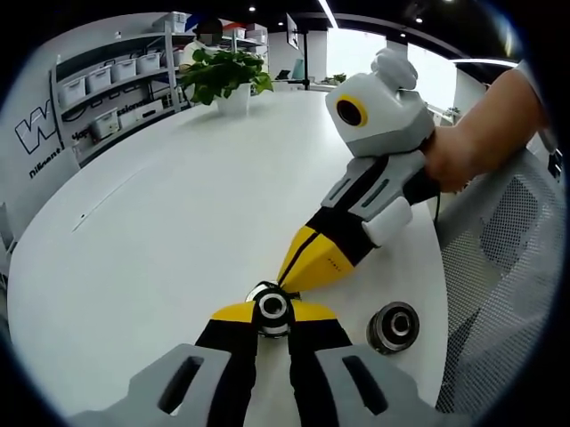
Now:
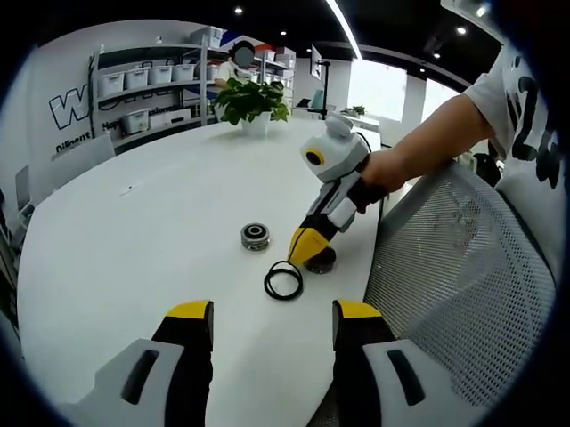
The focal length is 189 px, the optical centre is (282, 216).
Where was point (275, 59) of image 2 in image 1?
[246, 36]
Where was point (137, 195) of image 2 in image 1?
[90, 227]
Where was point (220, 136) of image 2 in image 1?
[194, 120]
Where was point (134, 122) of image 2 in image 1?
[104, 125]
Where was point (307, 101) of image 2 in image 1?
[287, 73]
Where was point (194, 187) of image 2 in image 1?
[156, 202]
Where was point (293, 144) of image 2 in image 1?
[281, 118]
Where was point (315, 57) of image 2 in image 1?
[291, 26]
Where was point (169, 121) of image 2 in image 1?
[140, 116]
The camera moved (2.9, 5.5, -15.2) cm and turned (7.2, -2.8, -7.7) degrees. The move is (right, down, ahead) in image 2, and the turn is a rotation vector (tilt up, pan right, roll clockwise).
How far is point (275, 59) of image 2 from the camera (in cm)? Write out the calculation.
Match in image 1: (246, 36)
Lens distortion: too large to triangulate
Estimated depth ≈ 313.0 cm
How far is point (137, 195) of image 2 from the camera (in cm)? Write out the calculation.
Match in image 1: (90, 227)
Lens distortion: too large to triangulate
Estimated depth ≈ 37.3 cm
